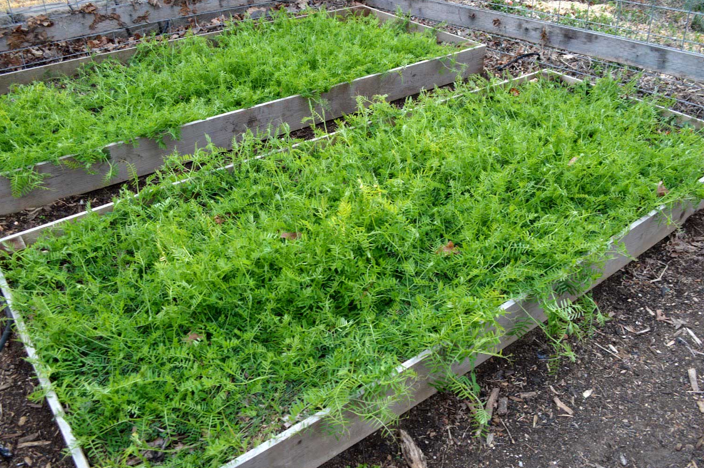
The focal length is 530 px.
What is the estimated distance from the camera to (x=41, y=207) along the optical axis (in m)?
3.94

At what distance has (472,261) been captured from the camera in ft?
9.46

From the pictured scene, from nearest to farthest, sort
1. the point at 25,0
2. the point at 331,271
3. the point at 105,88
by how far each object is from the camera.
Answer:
the point at 331,271, the point at 105,88, the point at 25,0

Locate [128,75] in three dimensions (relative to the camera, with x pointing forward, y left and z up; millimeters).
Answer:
(5037, 2117, 1506)

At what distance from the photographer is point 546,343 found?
302 cm

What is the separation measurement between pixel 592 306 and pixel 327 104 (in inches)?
109

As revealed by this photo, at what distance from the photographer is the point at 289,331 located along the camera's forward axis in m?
2.55

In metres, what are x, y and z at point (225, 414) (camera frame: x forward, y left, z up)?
(2.34, 0.56, -0.79)

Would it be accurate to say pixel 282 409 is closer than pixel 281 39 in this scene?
Yes

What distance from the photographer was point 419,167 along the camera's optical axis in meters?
3.62

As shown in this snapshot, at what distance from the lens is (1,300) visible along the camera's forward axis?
9.31ft

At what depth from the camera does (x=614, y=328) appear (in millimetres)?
3127

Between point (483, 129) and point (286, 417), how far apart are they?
2.77 meters

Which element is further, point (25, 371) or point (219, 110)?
point (219, 110)

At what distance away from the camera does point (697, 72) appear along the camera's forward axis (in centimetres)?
430

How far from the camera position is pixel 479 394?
2745 millimetres

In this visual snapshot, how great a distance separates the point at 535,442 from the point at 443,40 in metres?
4.63

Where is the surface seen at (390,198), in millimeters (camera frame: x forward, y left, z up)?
(3318, -241, 223)

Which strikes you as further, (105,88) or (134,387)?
(105,88)

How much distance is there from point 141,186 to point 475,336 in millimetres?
2923

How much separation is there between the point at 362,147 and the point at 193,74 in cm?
190

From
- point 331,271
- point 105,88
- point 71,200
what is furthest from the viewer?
point 105,88

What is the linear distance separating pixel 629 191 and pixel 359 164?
68.6 inches
